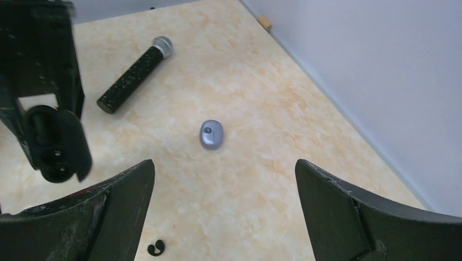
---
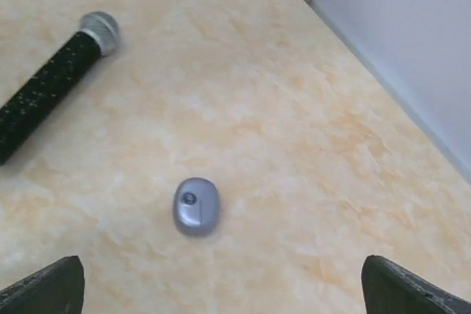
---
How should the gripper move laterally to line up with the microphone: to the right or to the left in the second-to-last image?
left

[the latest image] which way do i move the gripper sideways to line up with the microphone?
left

